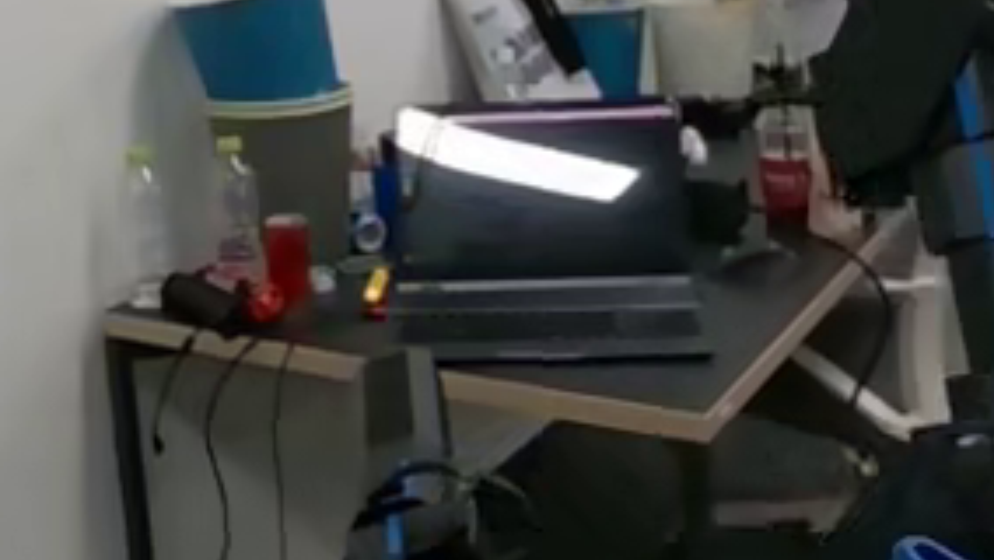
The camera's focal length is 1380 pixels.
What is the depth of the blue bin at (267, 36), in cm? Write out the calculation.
Physical size ≈ 17.7 cm
Opposite edges: (192, 51), (326, 27)
Size in the image = √((326 - 192)² + (51 - 27)²) = 136 px
Distance from the camera = focal length × physical size / size in the image = 1380 × 17.7 / 136 = 179.6 cm
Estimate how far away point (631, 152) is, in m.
1.695
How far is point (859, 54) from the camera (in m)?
0.418
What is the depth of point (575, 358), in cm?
149.7
